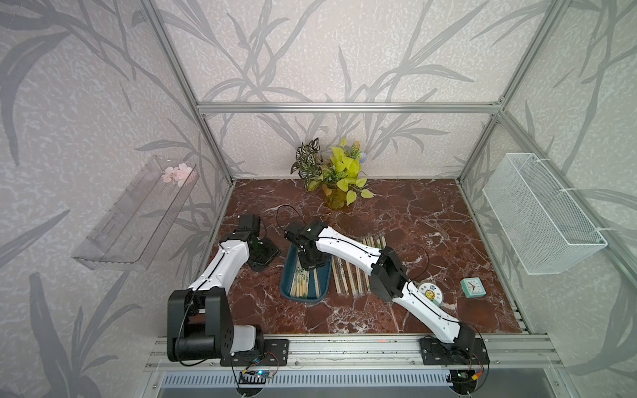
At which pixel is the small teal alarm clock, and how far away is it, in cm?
(472, 287), 86.1 cm
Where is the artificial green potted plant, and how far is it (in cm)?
(338, 177), 92.9 cm
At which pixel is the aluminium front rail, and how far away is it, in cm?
(396, 353), 76.1 cm
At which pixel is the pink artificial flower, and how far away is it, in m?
(183, 175), 0.770 m
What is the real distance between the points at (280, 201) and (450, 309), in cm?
80.9
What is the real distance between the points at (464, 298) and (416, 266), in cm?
18.8
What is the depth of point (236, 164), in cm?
119.8
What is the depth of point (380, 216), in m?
1.087
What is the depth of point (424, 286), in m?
0.799
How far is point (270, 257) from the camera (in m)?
0.785
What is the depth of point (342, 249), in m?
0.654
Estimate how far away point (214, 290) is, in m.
0.444
